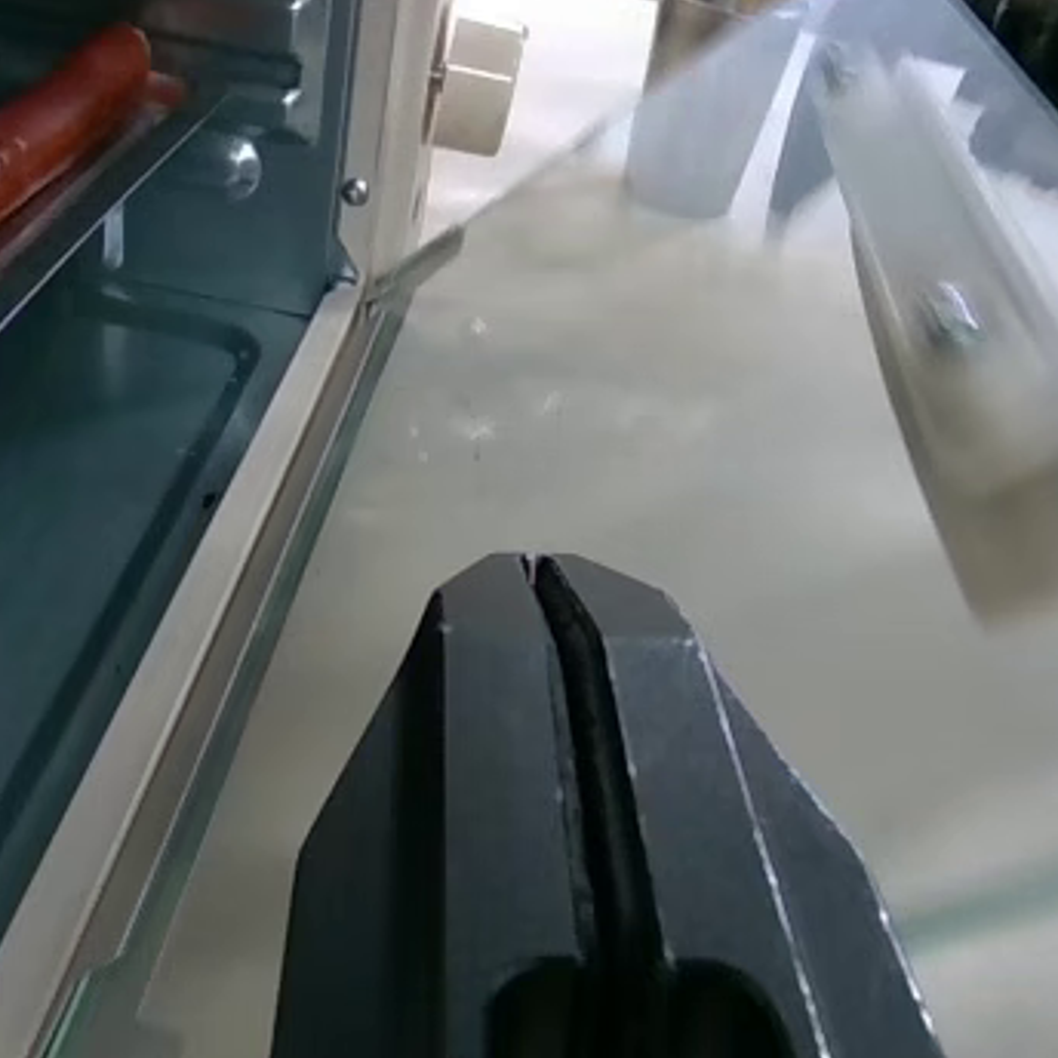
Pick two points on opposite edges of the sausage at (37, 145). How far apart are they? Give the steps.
Physical size ≈ 1.7 cm
Opposite edges: (4, 106), (61, 174)
Size in pixels = √((61 − 4)² + (174 − 106)²) = 89 px
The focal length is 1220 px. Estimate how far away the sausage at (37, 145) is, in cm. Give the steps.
Depth = focal length × physical size / size in pixels = 1220 × 1.7 / 89 = 23.3 cm
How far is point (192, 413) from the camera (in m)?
0.320
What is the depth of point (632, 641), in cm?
7.7
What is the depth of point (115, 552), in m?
0.267
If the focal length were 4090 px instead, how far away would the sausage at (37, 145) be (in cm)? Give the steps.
Depth = focal length × physical size / size in pixels = 4090 × 1.7 / 89 = 78.1 cm
